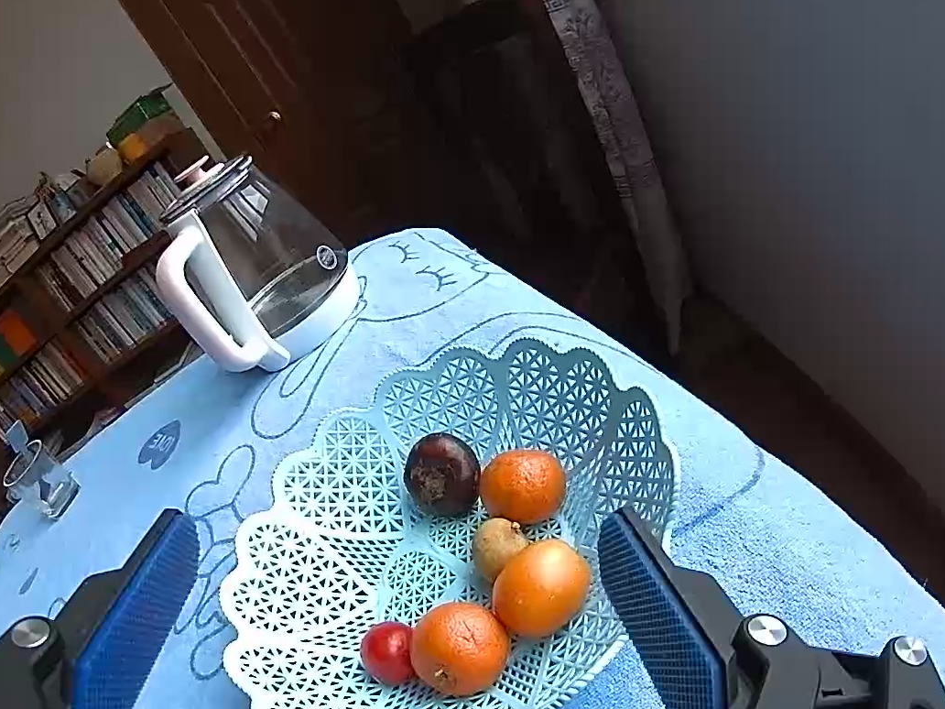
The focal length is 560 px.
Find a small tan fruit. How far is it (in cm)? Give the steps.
Pixel: (498, 539)
Endpoints: (475, 565), (515, 523)
Span in pixels = √((515 - 475)² + (565 - 523)²) = 58 px
Real span ≈ 2.5 cm
Distance = focal length · real span / span in pixels = 560 · 2.5 / 58 = 24.1 cm
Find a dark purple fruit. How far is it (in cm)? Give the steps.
Pixel: (442, 469)
Endpoints: (435, 514), (448, 434)
Span in pixels = √((448 - 435)² + (514 - 434)²) = 81 px
Real span ≈ 4.1 cm
Distance = focal length · real span / span in pixels = 560 · 4.1 / 81 = 28.3 cm
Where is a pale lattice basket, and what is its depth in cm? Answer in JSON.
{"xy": [341, 556], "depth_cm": 28.9}
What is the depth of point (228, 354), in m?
0.471
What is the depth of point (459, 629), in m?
0.192
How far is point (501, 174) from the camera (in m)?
1.289
